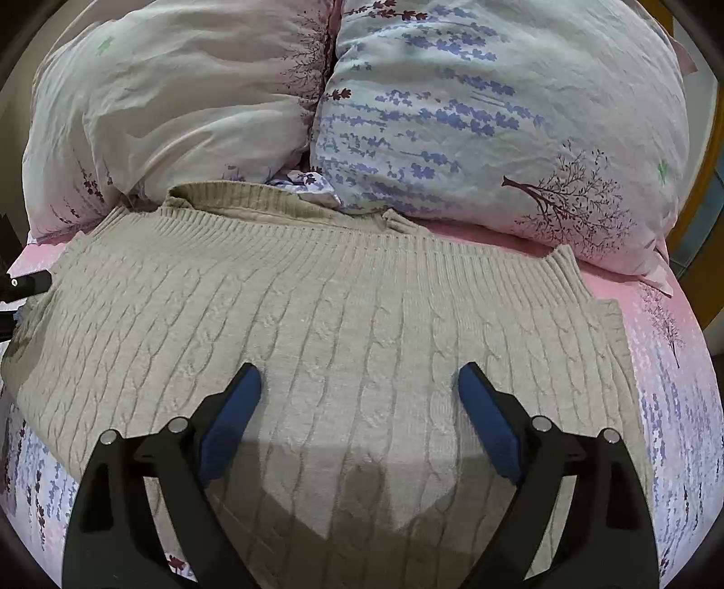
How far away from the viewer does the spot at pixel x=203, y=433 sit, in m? Approx. 0.065 m
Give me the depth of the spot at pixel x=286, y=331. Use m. Approx. 0.119 m
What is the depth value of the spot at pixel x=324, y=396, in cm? Approx. 9.7 cm
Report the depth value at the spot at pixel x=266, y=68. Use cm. Approx. 14.8 cm
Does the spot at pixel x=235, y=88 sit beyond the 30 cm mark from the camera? No
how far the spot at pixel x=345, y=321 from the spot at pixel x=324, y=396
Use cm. Approx. 3.9 cm
